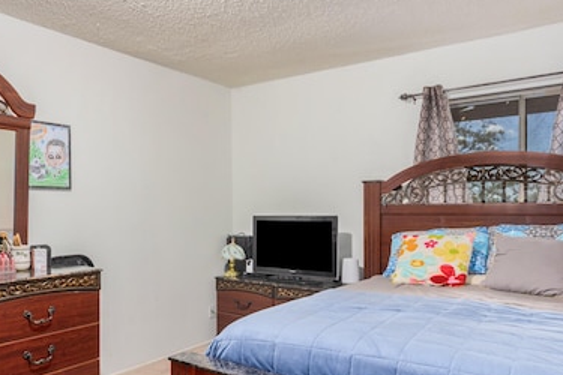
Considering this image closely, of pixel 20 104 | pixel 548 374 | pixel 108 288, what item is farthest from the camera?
pixel 108 288

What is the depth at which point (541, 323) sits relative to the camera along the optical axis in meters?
2.06

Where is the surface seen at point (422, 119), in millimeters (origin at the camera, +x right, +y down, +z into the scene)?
(1027, -503, 3780)

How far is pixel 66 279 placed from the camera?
99.5 inches

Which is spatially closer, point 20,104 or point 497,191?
point 20,104

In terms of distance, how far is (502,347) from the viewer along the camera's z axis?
5.41 feet

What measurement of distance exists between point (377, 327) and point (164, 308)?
2540 millimetres

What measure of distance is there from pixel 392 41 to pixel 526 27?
0.85 m

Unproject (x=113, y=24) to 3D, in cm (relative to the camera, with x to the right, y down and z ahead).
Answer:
(-112, -108, 306)

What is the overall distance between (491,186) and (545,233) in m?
0.60

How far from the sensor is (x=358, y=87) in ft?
13.8

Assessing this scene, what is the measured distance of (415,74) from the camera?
3983 millimetres

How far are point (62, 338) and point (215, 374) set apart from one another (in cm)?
121

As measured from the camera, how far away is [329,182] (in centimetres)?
431

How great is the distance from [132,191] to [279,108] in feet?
5.48

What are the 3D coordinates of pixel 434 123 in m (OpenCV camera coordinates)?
(1.11, -0.47, 3.78)

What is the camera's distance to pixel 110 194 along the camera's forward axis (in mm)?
3465

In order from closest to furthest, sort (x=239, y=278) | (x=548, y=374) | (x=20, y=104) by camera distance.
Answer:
(x=548, y=374) → (x=20, y=104) → (x=239, y=278)

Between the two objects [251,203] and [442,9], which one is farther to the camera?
[251,203]

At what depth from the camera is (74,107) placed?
127 inches

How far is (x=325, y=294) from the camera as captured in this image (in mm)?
2569

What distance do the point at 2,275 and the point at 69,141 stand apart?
112 centimetres

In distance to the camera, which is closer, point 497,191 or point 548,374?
point 548,374
